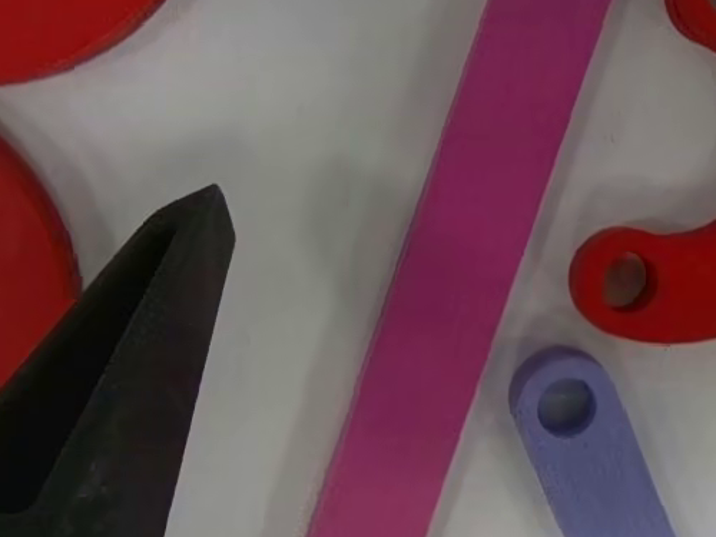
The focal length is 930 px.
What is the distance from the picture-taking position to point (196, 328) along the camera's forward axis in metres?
0.12

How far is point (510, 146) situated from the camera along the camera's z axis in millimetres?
145

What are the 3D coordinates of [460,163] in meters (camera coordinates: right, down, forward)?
(0.017, -0.017, 0.146)

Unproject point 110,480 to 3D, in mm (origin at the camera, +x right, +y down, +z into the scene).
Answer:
(-22, 19, 88)

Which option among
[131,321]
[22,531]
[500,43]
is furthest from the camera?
[500,43]

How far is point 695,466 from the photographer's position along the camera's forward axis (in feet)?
0.53

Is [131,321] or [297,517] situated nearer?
[131,321]

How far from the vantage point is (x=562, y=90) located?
14.4 cm

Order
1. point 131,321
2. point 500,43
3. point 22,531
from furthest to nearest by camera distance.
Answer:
point 500,43
point 131,321
point 22,531

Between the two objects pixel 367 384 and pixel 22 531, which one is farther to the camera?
pixel 367 384

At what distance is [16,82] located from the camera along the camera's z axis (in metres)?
0.14

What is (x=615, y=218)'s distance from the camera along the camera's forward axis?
153mm

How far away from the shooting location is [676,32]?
0.488 ft

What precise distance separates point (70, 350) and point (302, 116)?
0.212 feet

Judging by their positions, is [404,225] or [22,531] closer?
[22,531]

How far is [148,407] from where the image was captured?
0.10 metres

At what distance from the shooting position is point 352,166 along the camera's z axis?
151 millimetres

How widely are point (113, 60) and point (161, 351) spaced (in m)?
0.06

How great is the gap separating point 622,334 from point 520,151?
35 mm

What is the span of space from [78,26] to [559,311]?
86 mm

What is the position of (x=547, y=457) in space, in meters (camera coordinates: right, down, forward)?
(0.032, 0.032, 0.154)

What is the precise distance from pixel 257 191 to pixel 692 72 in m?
0.07
